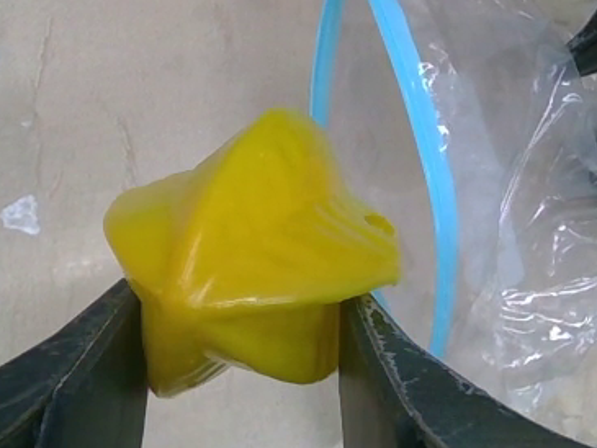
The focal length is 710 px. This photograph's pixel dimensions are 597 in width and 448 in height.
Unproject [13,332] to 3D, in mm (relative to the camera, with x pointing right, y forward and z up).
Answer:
(-120, 298, -46)

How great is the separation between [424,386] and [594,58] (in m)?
0.31

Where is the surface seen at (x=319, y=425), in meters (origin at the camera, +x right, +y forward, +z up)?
(0.010, 0.343, -0.095)

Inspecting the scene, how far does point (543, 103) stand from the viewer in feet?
1.13

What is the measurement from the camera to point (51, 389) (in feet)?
0.28

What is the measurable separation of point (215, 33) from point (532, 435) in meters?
0.31

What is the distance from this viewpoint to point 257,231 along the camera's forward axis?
129mm

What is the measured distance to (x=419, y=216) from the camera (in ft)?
1.25

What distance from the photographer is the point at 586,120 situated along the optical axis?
353 millimetres

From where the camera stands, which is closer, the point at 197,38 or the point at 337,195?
the point at 337,195

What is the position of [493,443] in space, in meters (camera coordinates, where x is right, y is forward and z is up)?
(0.019, 0.071, -0.021)

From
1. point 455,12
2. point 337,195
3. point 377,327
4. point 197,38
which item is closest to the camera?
point 377,327

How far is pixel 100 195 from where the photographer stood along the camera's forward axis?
320mm

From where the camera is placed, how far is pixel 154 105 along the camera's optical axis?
33.6 centimetres

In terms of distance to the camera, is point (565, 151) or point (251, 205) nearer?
point (251, 205)

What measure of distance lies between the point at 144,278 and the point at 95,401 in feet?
0.13

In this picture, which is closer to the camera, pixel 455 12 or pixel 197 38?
pixel 455 12

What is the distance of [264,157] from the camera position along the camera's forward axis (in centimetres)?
13.4

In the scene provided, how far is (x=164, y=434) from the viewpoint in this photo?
0.32 metres

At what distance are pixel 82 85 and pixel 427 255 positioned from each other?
195mm

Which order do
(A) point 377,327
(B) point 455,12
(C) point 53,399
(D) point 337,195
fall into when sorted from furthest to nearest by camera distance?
(B) point 455,12 > (D) point 337,195 > (A) point 377,327 > (C) point 53,399

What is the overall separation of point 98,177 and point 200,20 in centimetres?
9.7

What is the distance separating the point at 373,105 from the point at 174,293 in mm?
278
